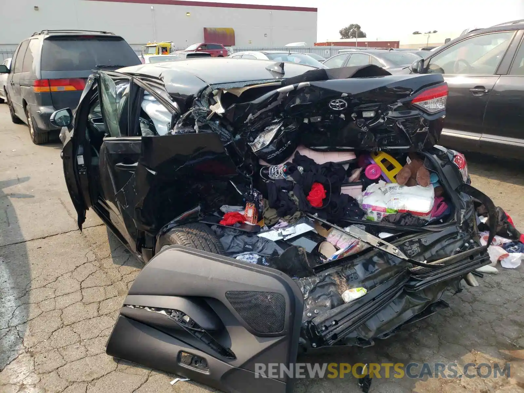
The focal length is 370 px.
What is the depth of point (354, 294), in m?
2.02
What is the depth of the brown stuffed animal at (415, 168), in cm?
275.2
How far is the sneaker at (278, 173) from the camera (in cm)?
281.1
